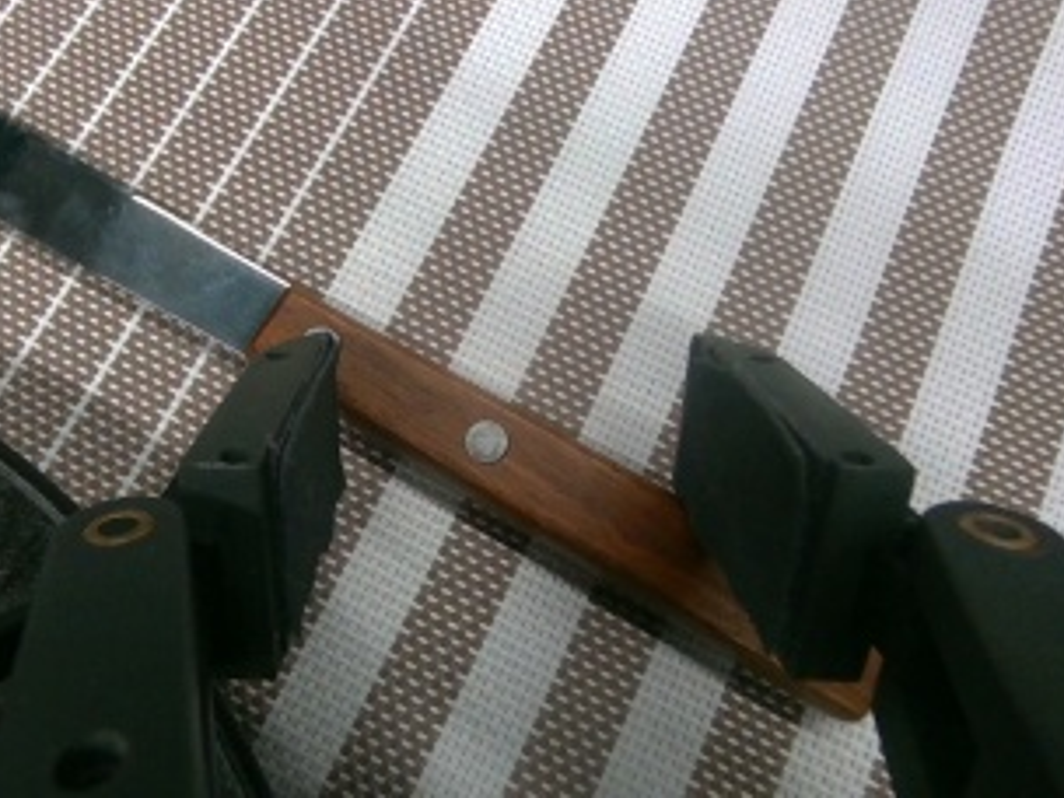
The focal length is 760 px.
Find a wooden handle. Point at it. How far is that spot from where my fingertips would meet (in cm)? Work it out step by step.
Where the fingertips would meet: at (509, 436), depth ≈ 11.2 cm
Wooden handle: at (572, 498), depth ≈ 10.4 cm
Forward = object depth - fingertip depth = 10.4 - 11.2 = -0.8 cm
Right of the fingertips ≈ 0.8 cm
Down from the fingertips ≈ 0.8 cm
Straight-line distance = √(forward² + right² + down²) = √((-0.8)² + 0.8² + 0.8²) = 1.4 cm
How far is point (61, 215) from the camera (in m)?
0.121
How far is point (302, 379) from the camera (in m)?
0.085
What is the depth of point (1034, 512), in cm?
11.6
